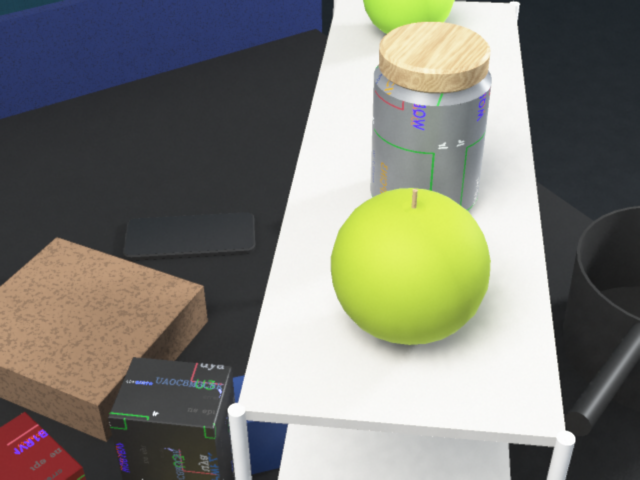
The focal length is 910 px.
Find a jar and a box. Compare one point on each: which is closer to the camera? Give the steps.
Jar: pixel (430, 111), depth ≈ 50.2 cm
Box: pixel (88, 330), depth ≈ 92.0 cm
Comparison: 50.2 < 92.0
Answer: jar
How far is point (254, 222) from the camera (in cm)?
114.4
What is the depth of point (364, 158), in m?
0.61
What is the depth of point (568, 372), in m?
0.94
